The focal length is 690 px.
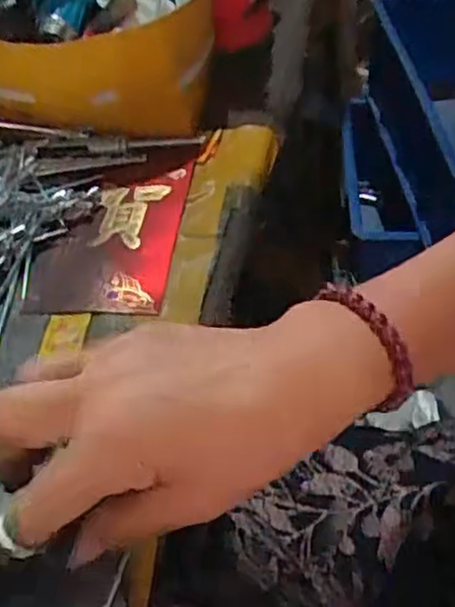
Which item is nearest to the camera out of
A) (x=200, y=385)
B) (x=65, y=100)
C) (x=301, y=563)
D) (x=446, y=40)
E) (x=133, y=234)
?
(x=200, y=385)

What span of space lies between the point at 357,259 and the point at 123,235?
1.397 ft

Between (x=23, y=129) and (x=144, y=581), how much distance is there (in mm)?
354

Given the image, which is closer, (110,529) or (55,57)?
(110,529)

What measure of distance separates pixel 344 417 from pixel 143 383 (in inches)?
3.33

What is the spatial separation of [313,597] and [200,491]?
180 mm

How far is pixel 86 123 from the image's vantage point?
0.538 meters

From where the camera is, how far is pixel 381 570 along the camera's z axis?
41.9 cm

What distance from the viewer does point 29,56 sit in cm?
48.2

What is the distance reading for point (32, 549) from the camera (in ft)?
0.939

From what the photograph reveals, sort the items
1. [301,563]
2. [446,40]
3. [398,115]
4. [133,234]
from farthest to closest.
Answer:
1. [398,115]
2. [446,40]
3. [133,234]
4. [301,563]

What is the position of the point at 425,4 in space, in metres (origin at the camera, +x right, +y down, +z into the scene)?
(0.294, -0.444, 0.979)

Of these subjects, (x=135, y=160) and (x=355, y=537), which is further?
(x=135, y=160)

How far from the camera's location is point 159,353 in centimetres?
29.4

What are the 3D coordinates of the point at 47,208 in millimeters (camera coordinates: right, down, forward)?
(-124, -66, 483)

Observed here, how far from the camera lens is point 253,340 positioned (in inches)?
12.11

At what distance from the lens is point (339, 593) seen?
1.379ft

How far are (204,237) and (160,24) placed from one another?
15.0 cm

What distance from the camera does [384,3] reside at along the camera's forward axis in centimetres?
93.8

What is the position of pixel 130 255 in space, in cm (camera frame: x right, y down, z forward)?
(-6.3, -3.2, 45.9)

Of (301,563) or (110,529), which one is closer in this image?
(110,529)

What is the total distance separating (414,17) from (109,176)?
2.219 feet

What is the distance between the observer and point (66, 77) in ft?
1.622
